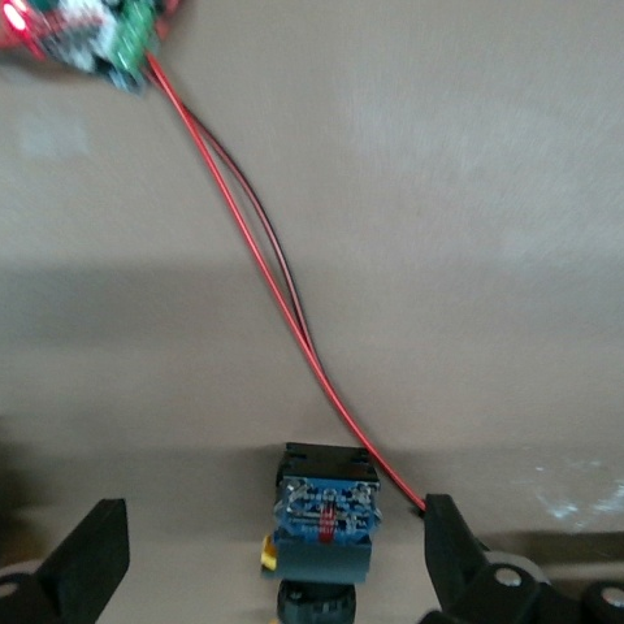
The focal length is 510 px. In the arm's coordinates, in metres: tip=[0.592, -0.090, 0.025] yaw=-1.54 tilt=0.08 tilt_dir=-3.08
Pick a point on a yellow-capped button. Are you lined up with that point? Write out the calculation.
Yellow-capped button: at (269, 553)
Where the gripper would land: (280, 498)
Offset right in the picture ≈ -0.005 m
Offset up in the picture ≈ -0.025 m
Picture right, in the arm's axes = (cos(yaw), sin(yaw)) = (cos(-1.54), sin(-1.54)) = (0.031, -1.000)
Picture up, in the arm's axes = (-sin(yaw), cos(yaw)) = (1.000, 0.031)
Move = offset right × picture right + offset up × picture up = -0.005 × (0.031, -1.000) + (-0.025) × (1.000, 0.031) = (-0.025, 0.004) m
Target = tip + move = (0.592, -0.090) + (-0.025, 0.004) = (0.567, -0.086) m
Distance to move = √((-0.025)² + 0.004²) = 0.025 m
Lined up (within 0.02 m)? 0.025 ≥ 0.02, so no
